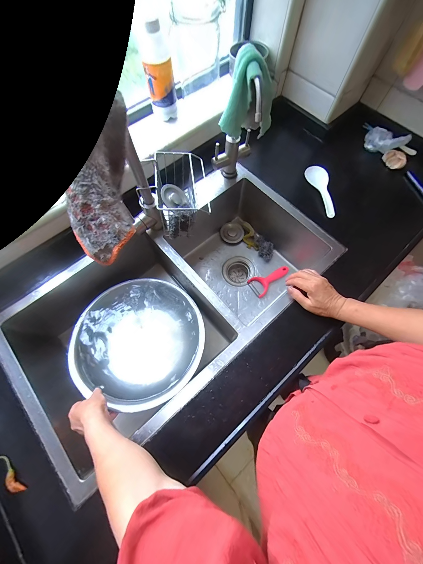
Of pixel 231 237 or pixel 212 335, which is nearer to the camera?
pixel 212 335

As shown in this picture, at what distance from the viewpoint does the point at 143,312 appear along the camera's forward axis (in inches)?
23.95

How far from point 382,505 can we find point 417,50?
884 millimetres

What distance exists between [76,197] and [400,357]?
0.40 m

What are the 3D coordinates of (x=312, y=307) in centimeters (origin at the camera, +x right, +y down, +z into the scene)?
(21.8, 5.5, 47.5)

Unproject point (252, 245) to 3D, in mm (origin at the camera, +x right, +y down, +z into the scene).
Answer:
(142, -126, 757)

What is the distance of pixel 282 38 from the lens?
1.979 ft

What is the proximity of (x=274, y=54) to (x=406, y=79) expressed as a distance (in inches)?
14.15

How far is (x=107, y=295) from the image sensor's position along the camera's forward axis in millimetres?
627

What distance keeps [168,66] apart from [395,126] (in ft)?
2.27

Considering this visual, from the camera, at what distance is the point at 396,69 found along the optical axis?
561 mm

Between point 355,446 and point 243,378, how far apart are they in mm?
260

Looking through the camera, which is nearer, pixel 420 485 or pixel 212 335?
pixel 420 485

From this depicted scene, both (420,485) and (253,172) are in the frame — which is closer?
(420,485)

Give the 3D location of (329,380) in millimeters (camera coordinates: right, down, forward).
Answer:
(159, 132, 293)

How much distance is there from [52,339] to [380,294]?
0.94 m

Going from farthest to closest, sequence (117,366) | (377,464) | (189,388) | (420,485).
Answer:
1. (117,366)
2. (189,388)
3. (377,464)
4. (420,485)

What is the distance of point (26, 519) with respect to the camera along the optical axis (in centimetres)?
38.6

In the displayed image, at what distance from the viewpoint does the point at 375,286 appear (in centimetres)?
51.0

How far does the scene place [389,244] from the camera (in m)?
0.70

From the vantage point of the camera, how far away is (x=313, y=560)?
0.501 feet

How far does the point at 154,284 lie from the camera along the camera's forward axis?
0.64m

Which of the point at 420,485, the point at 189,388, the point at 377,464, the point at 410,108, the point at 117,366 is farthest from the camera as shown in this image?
the point at 410,108
